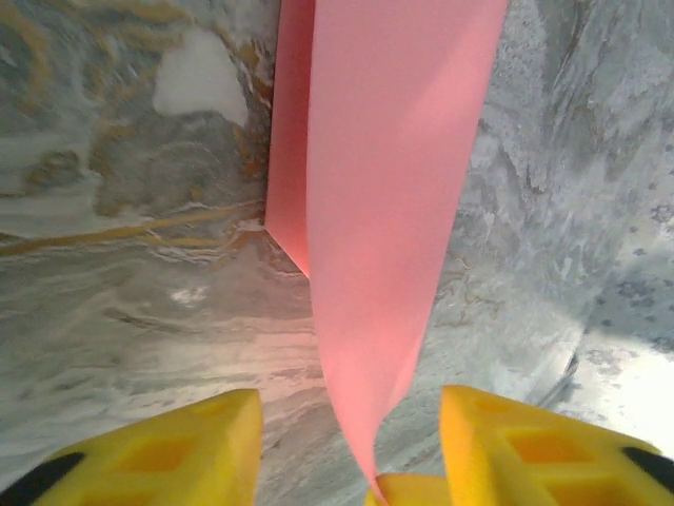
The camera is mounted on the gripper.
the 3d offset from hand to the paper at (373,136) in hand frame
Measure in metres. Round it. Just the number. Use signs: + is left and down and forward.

-0.01, -0.05, 0.06

